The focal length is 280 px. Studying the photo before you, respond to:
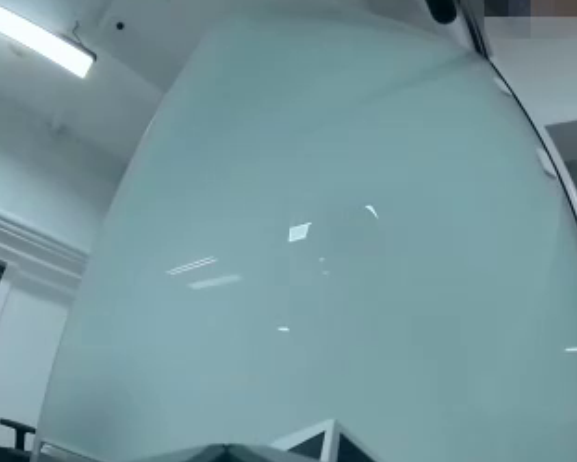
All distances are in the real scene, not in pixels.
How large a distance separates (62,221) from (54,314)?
84.5 cm

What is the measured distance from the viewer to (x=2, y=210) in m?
1.462

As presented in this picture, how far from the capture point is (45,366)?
5.239 ft

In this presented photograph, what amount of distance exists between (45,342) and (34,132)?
6.462 ft

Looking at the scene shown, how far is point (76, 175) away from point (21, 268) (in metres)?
1.024

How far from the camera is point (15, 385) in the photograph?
1.344 meters

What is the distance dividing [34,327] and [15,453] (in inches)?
59.04

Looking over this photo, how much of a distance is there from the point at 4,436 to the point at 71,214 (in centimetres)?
207.3

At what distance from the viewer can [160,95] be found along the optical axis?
2.118m

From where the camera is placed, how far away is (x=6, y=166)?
68.05 inches

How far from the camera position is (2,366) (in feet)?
4.347

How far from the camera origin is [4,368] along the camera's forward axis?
4.370 ft

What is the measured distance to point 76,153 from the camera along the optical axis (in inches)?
91.71

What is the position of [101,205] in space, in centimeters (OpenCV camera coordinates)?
(-177.5, -34.3, 239.4)

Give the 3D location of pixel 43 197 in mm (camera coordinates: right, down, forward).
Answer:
(-2085, -434, 1945)

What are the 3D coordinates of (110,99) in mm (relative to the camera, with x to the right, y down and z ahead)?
(-1425, -1217, 2103)

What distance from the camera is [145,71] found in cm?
194.0
